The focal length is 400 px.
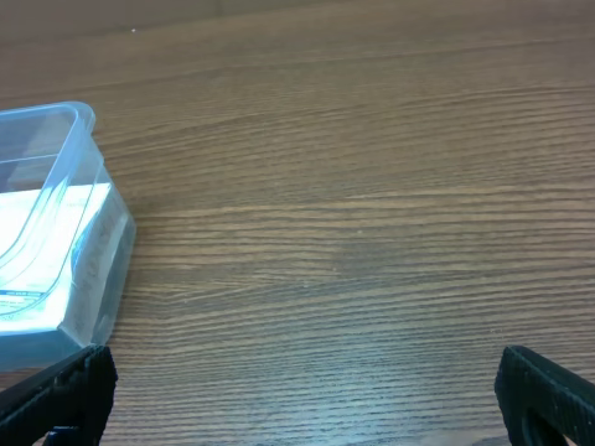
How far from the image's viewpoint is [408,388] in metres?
0.21

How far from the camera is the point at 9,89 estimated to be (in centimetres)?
48.7

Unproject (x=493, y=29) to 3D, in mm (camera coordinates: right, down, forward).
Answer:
(219, -216, 441)

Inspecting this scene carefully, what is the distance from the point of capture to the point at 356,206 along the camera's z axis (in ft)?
0.96

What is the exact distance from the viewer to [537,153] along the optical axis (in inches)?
12.07

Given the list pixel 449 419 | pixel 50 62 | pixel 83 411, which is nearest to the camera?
pixel 83 411

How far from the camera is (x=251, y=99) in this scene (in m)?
0.41

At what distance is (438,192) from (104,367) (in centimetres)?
25.5

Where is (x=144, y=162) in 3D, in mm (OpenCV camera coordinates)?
(-136, -54, 358)

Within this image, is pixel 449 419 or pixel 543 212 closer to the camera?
pixel 449 419

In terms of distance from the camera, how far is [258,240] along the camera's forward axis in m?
0.28

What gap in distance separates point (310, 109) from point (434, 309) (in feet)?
0.74

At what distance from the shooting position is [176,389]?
0.22 meters

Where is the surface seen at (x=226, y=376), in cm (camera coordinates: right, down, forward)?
(-3.9, 8.5, 22.3)

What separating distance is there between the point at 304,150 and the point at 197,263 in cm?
13.4

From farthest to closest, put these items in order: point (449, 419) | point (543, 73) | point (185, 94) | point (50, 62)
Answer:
point (50, 62)
point (185, 94)
point (543, 73)
point (449, 419)

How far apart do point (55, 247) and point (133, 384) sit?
9.3cm

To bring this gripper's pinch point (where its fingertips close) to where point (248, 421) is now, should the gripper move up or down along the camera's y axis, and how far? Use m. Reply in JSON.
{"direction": "down", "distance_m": 0.067}

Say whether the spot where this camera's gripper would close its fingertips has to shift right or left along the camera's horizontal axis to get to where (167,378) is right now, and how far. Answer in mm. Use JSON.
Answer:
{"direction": "left", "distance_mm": 73}

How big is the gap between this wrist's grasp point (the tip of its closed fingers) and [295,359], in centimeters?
13.5

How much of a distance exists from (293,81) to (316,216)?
0.631ft

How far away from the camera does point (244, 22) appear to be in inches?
20.93

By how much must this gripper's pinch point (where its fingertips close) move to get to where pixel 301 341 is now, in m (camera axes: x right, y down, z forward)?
(0.002, 0.033, 0.135)

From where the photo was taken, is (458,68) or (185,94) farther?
(185,94)

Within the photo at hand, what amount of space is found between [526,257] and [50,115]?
12.13 inches

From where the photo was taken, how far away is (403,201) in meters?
0.29

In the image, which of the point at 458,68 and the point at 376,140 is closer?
the point at 376,140
